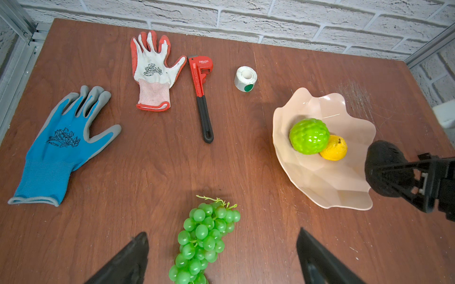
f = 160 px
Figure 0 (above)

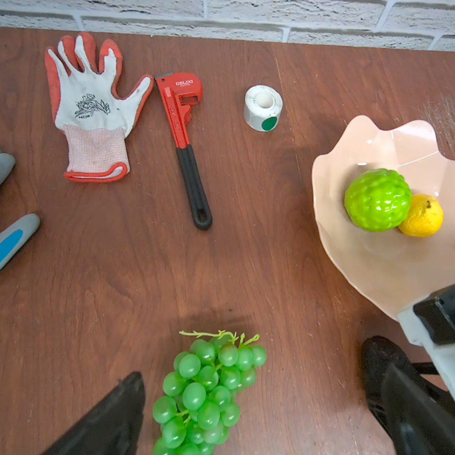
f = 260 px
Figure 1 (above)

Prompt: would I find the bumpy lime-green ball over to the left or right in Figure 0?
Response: right

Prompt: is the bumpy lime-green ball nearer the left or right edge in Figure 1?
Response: right

